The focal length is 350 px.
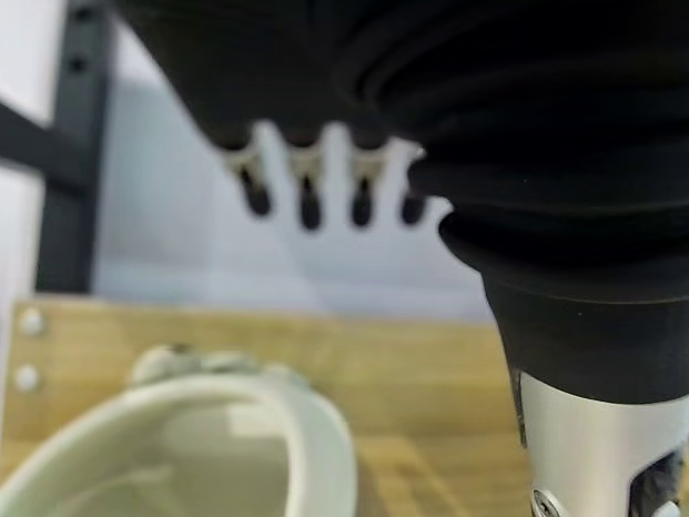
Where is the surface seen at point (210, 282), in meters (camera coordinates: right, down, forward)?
(-0.116, 0.021, 0.303)

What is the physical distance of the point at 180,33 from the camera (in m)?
0.072

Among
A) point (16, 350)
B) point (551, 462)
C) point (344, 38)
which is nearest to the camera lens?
point (344, 38)

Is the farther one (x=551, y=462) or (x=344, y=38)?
(x=551, y=462)

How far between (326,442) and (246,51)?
0.127 metres

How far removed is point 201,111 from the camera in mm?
94

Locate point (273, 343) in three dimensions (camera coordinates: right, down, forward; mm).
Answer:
(-51, 61, 246)

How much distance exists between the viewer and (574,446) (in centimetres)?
8.1

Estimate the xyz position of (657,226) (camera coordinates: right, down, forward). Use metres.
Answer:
(0.049, -0.005, 0.054)

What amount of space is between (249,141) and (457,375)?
0.234m

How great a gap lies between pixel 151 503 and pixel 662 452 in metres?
0.172

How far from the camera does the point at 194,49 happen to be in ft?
0.246

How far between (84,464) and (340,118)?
0.490ft

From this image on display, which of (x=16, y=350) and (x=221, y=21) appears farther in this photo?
(x=16, y=350)

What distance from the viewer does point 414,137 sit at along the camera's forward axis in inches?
2.76

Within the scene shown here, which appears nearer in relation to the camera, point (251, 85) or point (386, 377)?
point (251, 85)

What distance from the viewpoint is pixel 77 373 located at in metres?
0.219

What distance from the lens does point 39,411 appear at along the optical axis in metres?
0.210

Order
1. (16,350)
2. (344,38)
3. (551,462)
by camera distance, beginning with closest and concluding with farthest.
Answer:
(344,38) → (551,462) → (16,350)

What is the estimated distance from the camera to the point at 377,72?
2.56 inches

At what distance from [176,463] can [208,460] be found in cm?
1.3

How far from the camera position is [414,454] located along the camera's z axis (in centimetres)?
23.9

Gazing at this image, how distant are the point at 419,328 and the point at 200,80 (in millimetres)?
229
